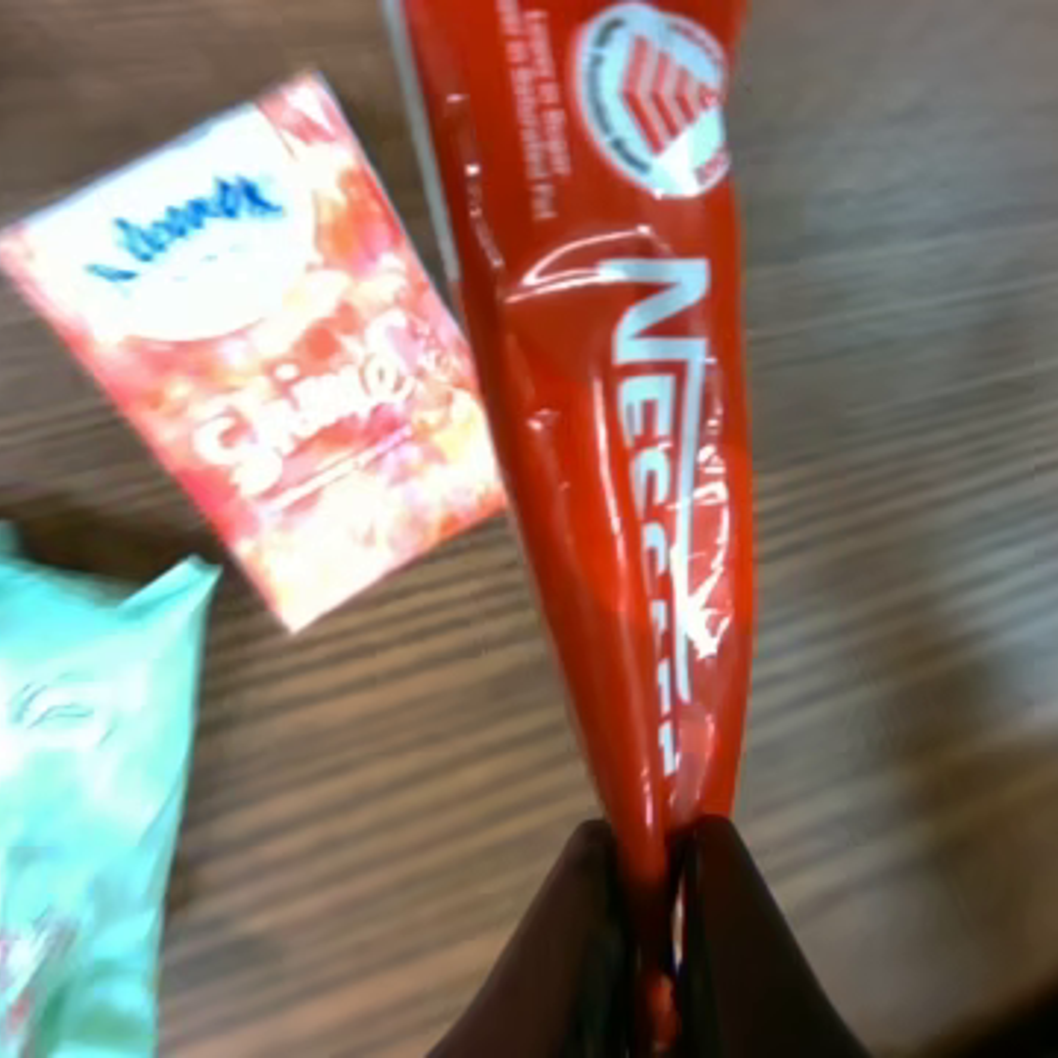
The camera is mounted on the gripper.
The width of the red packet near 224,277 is 5cm.
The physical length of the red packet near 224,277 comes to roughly 7cm.
